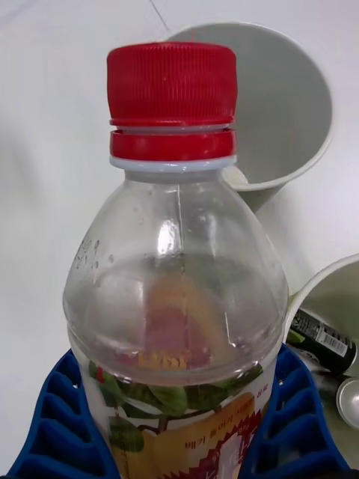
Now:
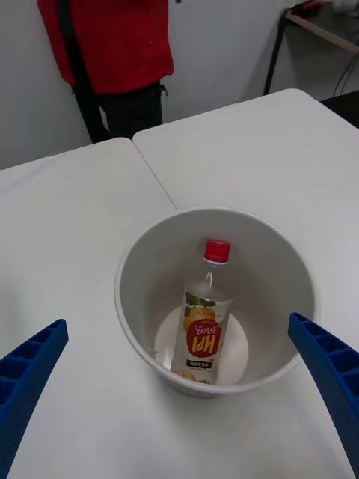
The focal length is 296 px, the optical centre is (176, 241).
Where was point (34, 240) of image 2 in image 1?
[31, 91]
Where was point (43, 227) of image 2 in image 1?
[39, 77]
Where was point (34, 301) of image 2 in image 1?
[40, 152]
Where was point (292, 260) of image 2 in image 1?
[313, 83]
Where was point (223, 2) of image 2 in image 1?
out of view
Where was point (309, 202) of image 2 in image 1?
[334, 56]
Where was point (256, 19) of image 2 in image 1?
out of view
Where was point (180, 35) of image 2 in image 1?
out of view
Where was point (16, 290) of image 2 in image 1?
[21, 141]
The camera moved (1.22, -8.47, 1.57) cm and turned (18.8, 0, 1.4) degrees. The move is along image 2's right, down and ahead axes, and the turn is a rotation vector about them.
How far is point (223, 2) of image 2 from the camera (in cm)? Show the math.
Match in image 1: out of view, so can't triangulate
Estimated depth ≈ 146.3 cm
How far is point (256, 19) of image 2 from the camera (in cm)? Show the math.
Match in image 1: out of view, so can't triangulate
Estimated depth ≈ 158.9 cm
